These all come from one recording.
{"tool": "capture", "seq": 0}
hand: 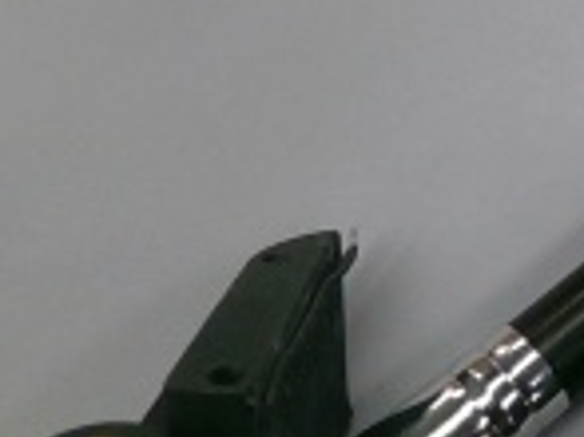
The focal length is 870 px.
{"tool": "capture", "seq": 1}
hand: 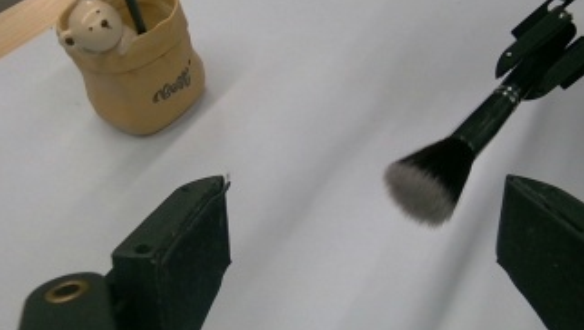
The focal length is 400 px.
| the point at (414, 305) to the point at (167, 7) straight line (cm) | 26 |
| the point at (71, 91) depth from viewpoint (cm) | 34 |
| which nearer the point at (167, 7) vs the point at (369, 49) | point at (167, 7) |
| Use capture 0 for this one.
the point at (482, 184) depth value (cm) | 11 |
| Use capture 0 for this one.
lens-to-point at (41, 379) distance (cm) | 12 |
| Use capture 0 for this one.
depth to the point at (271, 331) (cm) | 7 |
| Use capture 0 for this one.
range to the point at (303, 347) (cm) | 8 |
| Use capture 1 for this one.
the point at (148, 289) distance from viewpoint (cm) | 7 |
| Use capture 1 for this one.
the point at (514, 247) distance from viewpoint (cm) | 9 |
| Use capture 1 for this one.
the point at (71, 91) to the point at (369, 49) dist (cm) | 25 |
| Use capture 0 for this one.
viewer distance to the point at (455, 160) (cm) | 11 |
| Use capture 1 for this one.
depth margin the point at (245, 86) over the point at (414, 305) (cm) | 11 |
